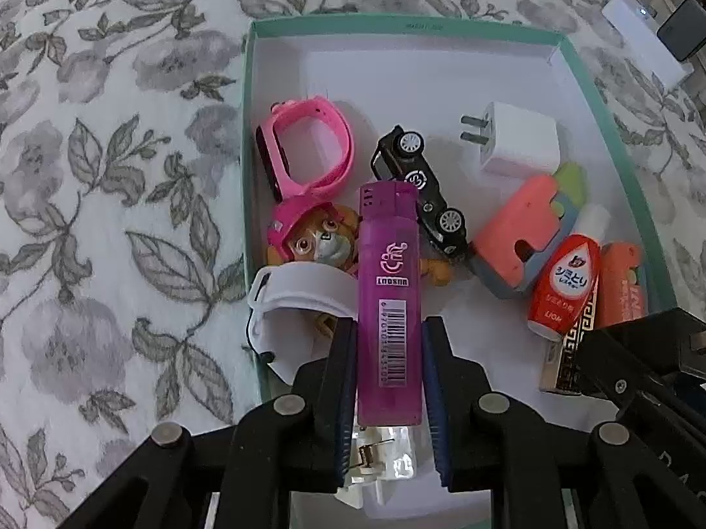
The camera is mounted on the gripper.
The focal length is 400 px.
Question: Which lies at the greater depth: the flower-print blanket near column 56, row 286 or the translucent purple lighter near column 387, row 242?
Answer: the flower-print blanket

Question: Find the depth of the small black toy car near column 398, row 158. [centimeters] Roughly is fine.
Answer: 20 cm

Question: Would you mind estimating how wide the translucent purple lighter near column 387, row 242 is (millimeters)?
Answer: 19 mm

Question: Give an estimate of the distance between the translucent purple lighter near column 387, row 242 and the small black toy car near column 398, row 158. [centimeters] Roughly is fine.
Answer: 8 cm

